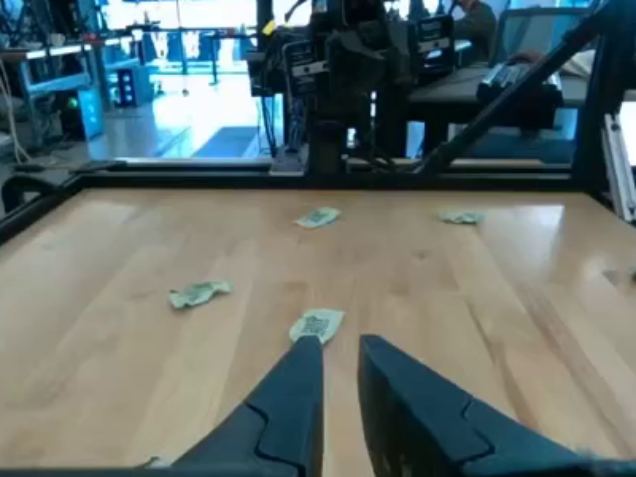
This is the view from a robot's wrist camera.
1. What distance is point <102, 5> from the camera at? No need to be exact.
427 centimetres
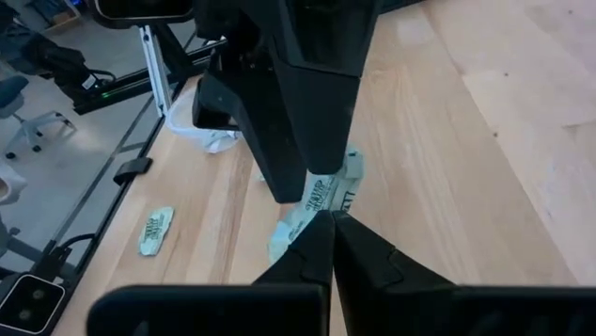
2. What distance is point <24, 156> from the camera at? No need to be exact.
302 centimetres
